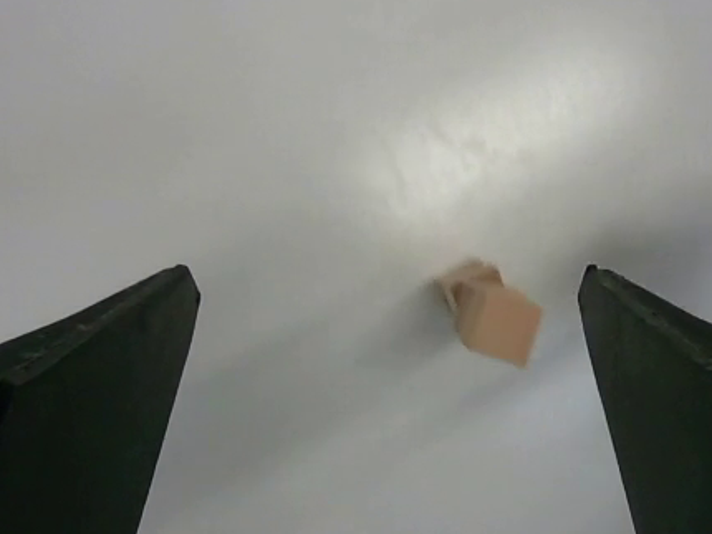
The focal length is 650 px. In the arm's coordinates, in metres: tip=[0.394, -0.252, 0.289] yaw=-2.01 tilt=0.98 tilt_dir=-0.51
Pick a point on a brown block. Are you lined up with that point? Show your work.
Brown block: pixel (497, 319)
Going straight down, the gripper lands at: (357, 274)
Offset right in the image ≈ 0.064 m
Offset up in the image ≈ -0.022 m
Image right, in the arm's axes = (cos(yaw), sin(yaw)) = (cos(-2.01), sin(-2.01)) = (-0.425, -0.905)
Image up, in the arm's axes = (-sin(yaw), cos(yaw)) = (0.905, -0.425)
Move = offset right · image right + offset up · image up = 0.064 · (-0.425, -0.905) + (-0.022) · (0.905, -0.425) = (-0.047, -0.049) m
Target = tip + move = (0.394, -0.252) + (-0.047, -0.049) = (0.347, -0.301) m
Length of the move = √((-0.047)² + (-0.049)²) = 0.068 m
Lined up (within 0.02 m)? 0.068 ≥ 0.02, so no
